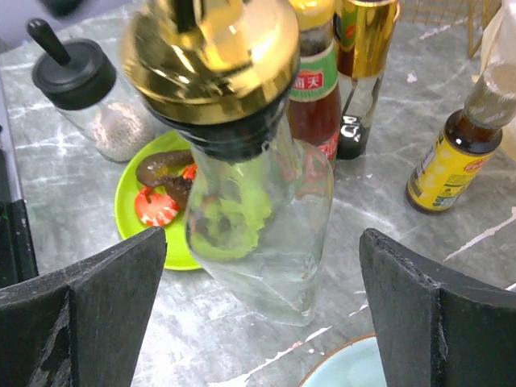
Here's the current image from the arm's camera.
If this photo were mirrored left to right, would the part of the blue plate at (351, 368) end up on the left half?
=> yes
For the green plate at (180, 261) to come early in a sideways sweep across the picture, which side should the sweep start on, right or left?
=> left
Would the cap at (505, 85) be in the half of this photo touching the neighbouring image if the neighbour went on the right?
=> yes
